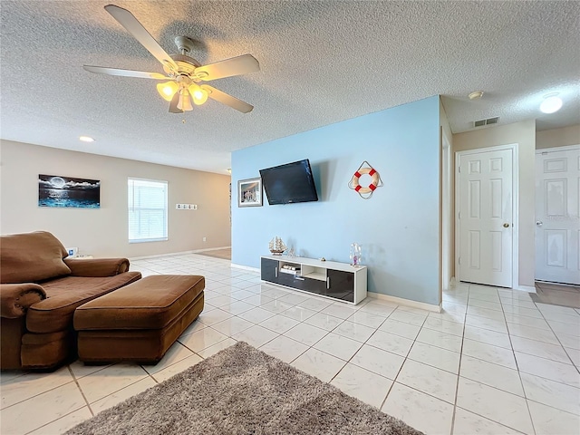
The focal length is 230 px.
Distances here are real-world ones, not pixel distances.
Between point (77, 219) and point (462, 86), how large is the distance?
6823 millimetres

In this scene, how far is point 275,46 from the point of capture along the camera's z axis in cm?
182

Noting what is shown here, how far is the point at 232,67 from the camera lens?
159 centimetres

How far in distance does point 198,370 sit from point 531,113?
15.4 ft

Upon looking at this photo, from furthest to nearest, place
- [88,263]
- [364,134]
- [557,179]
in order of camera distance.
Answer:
[557,179], [364,134], [88,263]

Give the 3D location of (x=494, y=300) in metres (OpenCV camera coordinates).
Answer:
(2.60, 1.05, 2.93)

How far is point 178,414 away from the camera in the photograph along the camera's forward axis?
124cm

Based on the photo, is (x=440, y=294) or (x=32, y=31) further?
(x=440, y=294)

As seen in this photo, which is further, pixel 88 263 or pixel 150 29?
pixel 88 263

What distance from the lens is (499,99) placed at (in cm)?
262

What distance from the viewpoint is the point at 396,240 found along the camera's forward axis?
285cm

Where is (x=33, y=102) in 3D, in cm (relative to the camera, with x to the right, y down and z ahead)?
(-303, -135, 272)

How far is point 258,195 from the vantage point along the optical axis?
4441 millimetres

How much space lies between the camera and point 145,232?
5934 millimetres

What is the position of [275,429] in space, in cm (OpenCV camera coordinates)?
(-7, 106, 116)

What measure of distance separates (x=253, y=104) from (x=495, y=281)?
4.31 m

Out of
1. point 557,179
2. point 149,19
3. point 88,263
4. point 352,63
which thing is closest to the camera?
point 149,19

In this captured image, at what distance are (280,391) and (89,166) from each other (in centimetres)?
595

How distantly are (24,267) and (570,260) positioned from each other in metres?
6.87

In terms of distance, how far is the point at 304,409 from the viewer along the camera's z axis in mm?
1272

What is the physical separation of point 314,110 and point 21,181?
5.39 meters

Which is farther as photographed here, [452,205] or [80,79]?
[452,205]

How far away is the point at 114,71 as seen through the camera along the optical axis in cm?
164
